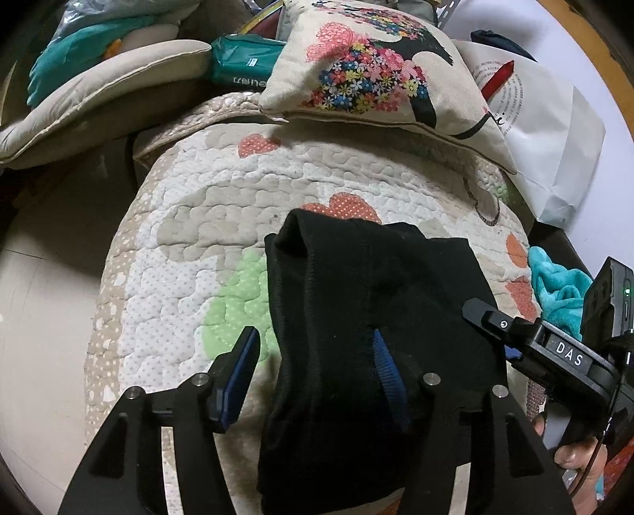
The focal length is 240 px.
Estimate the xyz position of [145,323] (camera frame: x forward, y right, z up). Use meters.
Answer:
(0.134, -0.118, -0.038)

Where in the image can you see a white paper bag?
(554,130)

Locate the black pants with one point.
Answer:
(357, 316)

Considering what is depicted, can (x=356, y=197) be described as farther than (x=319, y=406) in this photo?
Yes

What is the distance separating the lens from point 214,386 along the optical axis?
0.070 m

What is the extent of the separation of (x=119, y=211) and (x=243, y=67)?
54.0cm

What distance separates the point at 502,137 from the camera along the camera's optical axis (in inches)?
9.40

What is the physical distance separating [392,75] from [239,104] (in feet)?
0.633

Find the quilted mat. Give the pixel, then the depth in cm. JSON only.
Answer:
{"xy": [190, 245], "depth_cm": 17.1}

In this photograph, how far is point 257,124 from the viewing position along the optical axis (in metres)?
0.254

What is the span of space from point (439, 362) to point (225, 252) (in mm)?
166

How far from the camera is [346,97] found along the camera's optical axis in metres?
0.211

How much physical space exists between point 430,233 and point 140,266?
0.982ft

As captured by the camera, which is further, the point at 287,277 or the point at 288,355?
the point at 287,277

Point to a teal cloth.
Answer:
(554, 286)

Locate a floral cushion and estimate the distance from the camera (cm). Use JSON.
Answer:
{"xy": [376, 79], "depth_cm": 19.9}

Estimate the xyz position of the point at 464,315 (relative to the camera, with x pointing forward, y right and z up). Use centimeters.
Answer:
(14.5, 10.3, -3.3)

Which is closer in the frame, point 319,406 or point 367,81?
point 319,406

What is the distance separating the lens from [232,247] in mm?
179

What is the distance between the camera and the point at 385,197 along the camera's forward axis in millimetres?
269

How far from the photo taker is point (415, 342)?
127 mm

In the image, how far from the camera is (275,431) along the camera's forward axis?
97mm
